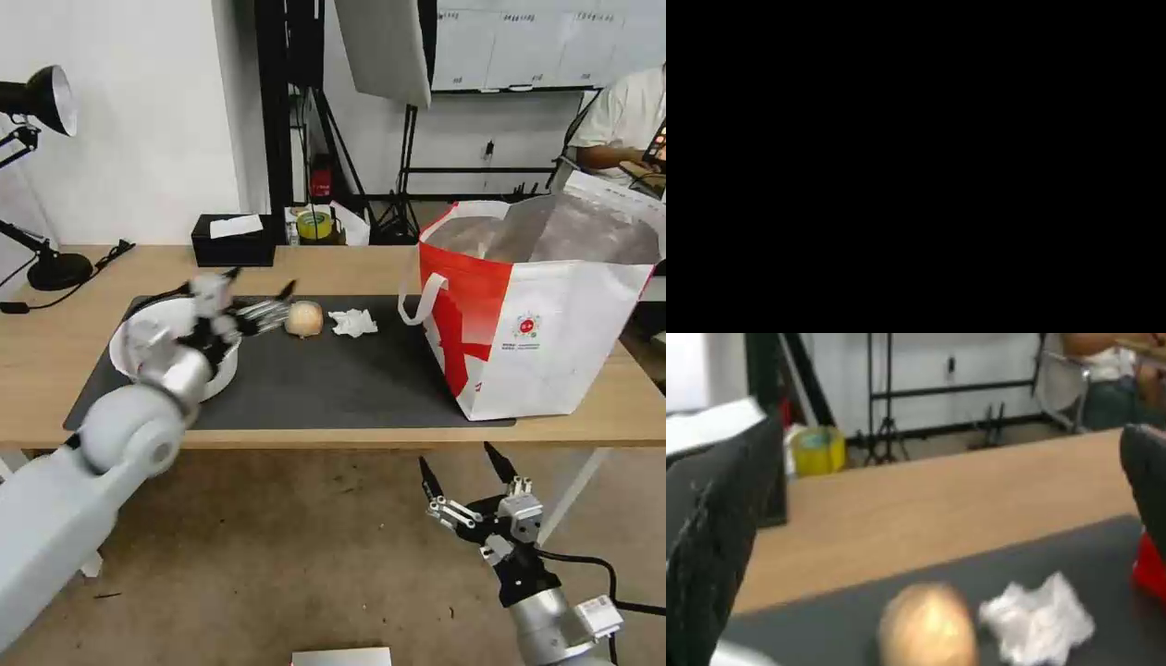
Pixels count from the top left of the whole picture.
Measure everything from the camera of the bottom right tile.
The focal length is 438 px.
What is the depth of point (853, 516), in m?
0.62
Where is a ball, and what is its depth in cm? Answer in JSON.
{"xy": [928, 647], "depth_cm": 33.8}
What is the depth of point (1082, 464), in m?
0.77
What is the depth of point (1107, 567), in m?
0.52
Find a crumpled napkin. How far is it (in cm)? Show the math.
Pixel: (1035, 620)
Edge pixels: (999, 650), (1078, 599)
Size in the image = √((1078 - 999)² + (650 - 599)²) = 94 px
True size ≈ 8.5 cm
Depth = focal length × true size / size in the image = 438 × 8.5 / 94 = 39.6 cm
